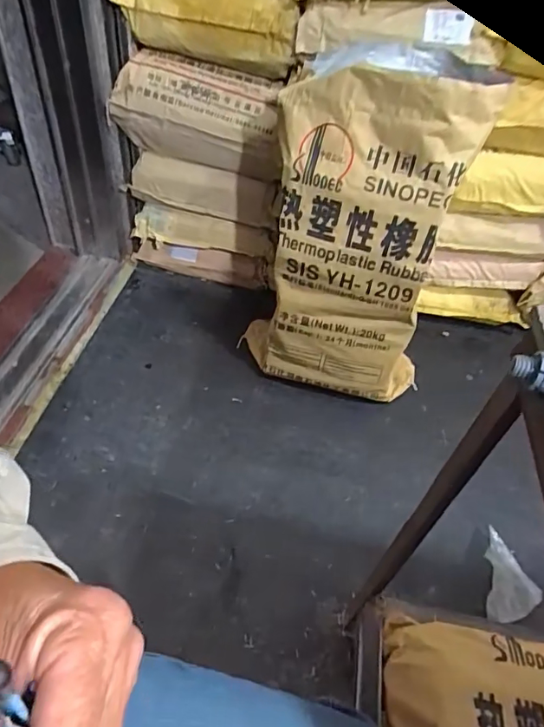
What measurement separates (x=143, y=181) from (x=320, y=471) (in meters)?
0.919

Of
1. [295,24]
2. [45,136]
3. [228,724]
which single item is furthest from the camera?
[45,136]

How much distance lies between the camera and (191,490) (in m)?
1.046

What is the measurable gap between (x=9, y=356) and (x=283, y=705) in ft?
3.825

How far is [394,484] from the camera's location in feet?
3.615

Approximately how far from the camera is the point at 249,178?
132.4cm

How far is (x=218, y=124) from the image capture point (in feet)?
4.086

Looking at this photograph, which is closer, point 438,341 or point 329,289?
point 329,289

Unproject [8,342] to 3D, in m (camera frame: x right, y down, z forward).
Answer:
(-0.706, -0.057, 1.293)

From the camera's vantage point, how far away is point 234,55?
118.6 centimetres

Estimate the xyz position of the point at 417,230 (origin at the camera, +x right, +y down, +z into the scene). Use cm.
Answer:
(27.9, -25.4, 92.3)

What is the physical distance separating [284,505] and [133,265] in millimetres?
937

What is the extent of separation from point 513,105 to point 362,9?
0.405 m

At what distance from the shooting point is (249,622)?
0.908 m

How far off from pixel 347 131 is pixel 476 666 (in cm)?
91.0

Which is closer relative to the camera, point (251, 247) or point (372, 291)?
point (372, 291)

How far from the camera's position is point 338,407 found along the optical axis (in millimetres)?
1264

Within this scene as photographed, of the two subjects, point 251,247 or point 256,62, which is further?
point 251,247

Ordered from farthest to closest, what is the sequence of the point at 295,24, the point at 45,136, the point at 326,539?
the point at 45,136 > the point at 295,24 > the point at 326,539

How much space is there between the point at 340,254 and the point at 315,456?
0.471m

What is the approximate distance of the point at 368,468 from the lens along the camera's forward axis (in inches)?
44.61

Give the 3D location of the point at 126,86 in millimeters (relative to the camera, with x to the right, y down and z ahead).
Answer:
(-348, -663, 1157)

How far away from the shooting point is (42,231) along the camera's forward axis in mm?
1820
